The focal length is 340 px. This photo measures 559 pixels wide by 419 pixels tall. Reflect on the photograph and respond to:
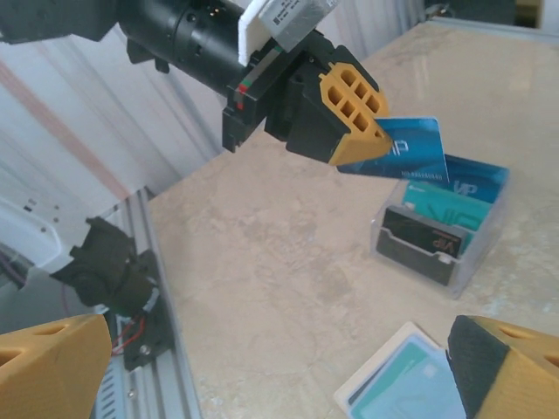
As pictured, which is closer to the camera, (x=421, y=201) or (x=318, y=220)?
(x=421, y=201)

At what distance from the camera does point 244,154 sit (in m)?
0.680

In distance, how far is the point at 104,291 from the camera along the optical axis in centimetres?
42.1

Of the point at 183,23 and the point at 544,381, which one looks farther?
the point at 183,23

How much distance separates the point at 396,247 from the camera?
37.9 centimetres

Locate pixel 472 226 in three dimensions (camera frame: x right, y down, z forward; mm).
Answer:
(192, 19, 337)

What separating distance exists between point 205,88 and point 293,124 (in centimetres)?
53.8

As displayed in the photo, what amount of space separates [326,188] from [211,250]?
0.658 feet

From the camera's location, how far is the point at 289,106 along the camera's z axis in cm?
21.8

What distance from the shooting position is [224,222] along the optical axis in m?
0.567

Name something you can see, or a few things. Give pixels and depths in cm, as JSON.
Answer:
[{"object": "blue card", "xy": [410, 149], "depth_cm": 21.7}]

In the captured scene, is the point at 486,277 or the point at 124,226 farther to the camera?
the point at 124,226

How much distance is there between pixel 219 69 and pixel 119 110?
521 mm

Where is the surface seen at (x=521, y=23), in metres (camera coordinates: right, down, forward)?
(0.480, -0.362, 0.671)

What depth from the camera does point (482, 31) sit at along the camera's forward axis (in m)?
0.635

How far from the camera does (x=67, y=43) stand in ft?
1.863

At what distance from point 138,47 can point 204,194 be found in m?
0.413

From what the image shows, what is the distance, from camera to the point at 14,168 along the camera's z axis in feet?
2.085
